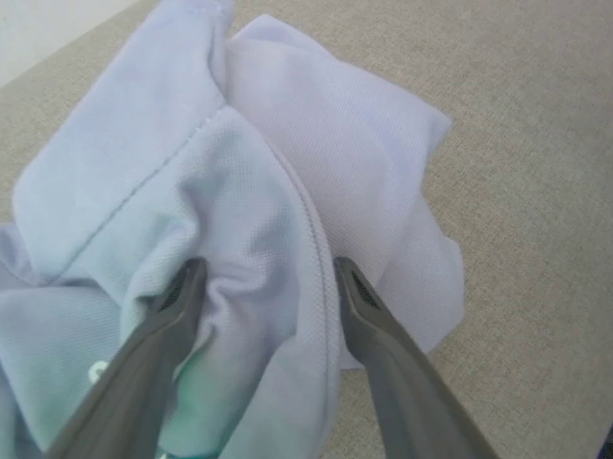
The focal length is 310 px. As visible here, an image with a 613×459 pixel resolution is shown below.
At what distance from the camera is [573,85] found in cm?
23.4

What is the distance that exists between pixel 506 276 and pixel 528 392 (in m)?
0.055

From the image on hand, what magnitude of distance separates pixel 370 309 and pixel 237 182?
0.051m

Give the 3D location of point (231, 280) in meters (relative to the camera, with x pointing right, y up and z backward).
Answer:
(-0.023, -0.016, -0.096)

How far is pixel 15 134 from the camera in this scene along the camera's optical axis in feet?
0.669

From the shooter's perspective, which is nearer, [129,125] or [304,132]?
[129,125]

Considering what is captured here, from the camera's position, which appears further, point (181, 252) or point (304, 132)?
point (304, 132)

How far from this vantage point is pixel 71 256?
0.313 ft

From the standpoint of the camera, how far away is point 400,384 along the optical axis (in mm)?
65

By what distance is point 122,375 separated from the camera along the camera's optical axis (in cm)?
6.0

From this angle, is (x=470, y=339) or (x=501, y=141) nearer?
(x=470, y=339)

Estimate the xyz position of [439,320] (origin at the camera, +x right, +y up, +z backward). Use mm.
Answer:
(53, -37, -131)

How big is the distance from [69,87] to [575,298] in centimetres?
36.6

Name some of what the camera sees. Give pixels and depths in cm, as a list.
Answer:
- garment [257, 159]: 9.0 cm

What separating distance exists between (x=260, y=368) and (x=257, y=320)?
0.048ft

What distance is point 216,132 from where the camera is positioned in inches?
3.44

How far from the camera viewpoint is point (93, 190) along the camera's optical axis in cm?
9.1

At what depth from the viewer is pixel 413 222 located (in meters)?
0.127
